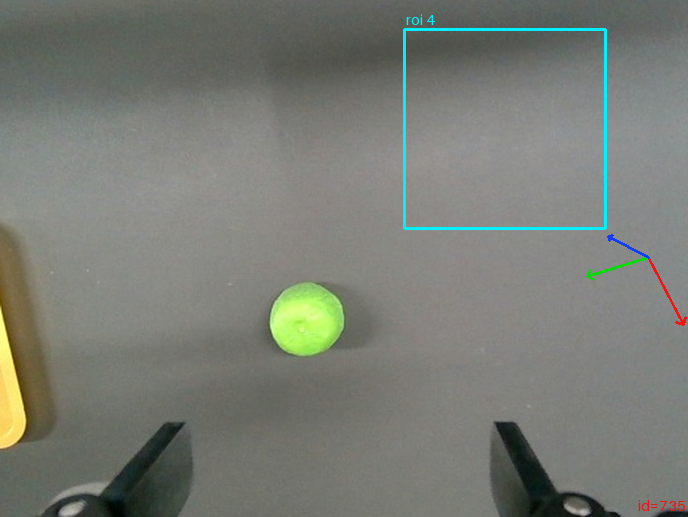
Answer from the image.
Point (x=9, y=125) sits 22 in from the camera.
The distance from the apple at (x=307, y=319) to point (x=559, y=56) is 15 in.
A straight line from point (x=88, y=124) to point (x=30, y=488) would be 18 in long.
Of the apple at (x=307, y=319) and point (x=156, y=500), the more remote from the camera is the apple at (x=307, y=319).
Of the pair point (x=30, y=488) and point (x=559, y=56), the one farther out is point (x=30, y=488).
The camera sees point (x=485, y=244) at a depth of 22 in.
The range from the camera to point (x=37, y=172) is 23 in.
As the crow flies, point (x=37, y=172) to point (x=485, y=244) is 20 in.
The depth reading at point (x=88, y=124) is 22 in.
